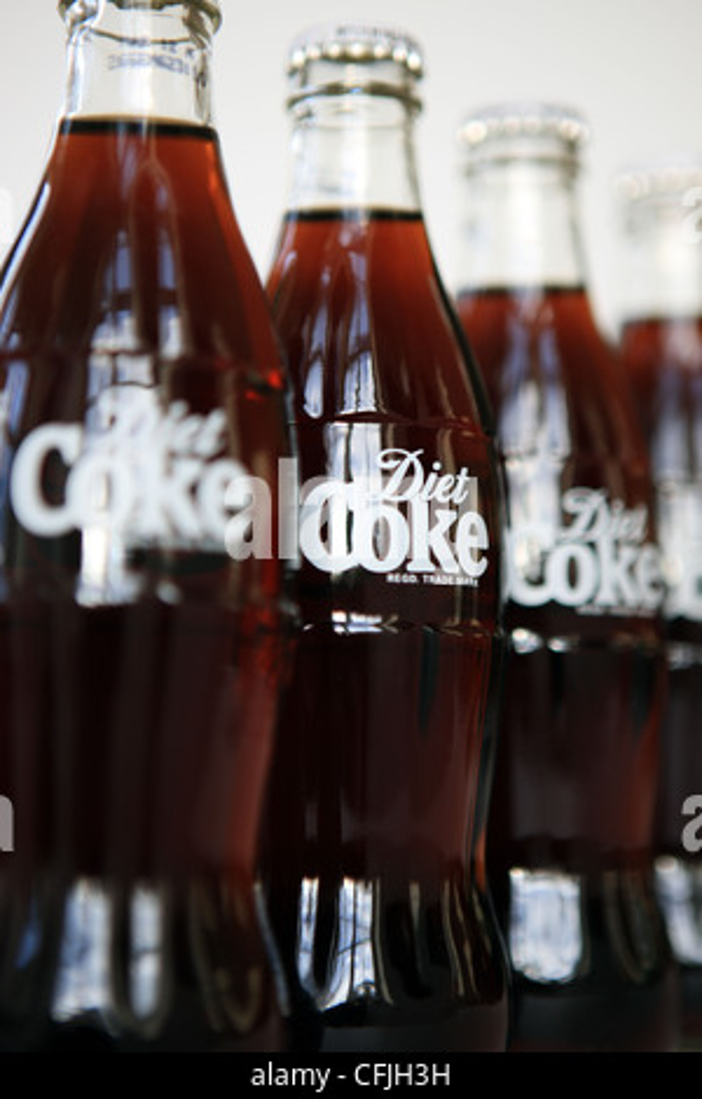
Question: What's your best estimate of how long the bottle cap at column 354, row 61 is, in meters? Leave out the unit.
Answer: 0.03

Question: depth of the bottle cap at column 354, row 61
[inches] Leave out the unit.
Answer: 23

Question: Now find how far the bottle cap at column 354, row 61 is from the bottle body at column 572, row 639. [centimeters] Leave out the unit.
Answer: 15

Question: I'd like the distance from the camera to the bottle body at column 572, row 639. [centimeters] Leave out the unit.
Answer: 63

